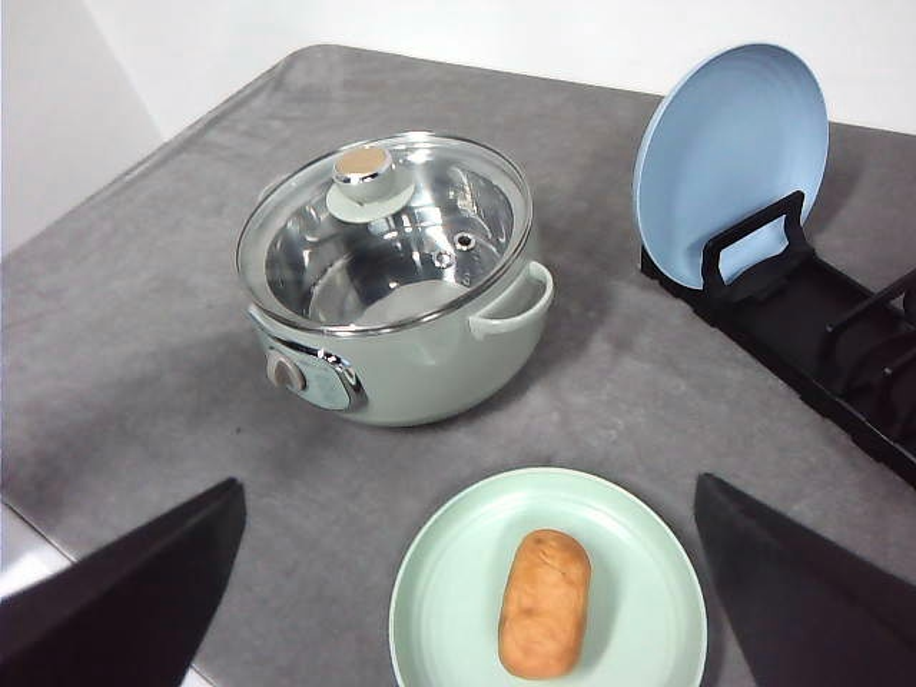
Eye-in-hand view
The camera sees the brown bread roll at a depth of 38.5 centimeters.
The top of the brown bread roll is 5.4 centimeters above the table.
